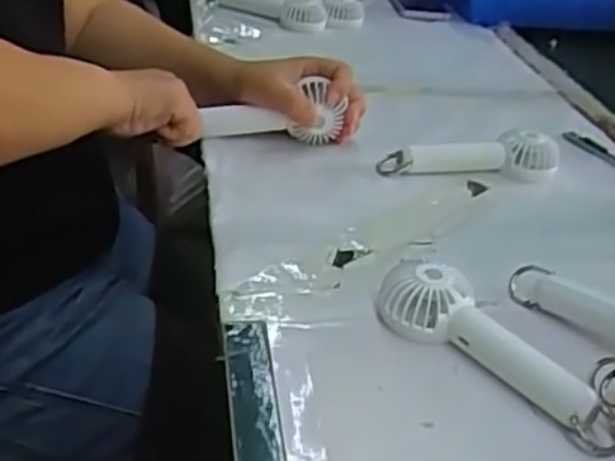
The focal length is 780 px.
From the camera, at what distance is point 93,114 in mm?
549

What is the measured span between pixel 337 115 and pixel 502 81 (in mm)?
311

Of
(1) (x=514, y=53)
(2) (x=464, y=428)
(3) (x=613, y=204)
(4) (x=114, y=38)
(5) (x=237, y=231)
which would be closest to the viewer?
(2) (x=464, y=428)

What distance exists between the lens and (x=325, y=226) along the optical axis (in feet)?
1.892

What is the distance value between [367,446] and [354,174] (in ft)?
0.996

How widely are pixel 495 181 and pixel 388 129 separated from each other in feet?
0.377

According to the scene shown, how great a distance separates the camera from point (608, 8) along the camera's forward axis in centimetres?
113.2

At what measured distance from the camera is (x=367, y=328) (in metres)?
0.483

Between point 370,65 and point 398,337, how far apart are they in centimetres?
66.1

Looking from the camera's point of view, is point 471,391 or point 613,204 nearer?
point 471,391

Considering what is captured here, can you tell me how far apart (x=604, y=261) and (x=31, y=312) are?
1.537ft

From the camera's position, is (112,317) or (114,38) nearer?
(112,317)

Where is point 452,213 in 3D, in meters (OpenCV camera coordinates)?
(0.115, -0.014, 0.617)

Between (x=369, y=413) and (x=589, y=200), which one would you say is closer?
(x=369, y=413)

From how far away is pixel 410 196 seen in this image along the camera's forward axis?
2.094ft

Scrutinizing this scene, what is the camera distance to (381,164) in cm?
66.8

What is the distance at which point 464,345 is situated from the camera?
1.496 feet

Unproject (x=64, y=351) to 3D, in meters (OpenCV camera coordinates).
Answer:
(-0.204, 0.102, 0.668)

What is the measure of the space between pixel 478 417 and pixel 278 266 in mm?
169

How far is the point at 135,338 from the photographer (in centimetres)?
70.4

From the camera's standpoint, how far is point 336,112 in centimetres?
67.3

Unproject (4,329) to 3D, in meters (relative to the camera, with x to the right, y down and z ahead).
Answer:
(-0.246, 0.081, 0.649)

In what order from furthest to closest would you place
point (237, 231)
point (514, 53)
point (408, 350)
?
point (514, 53) → point (237, 231) → point (408, 350)
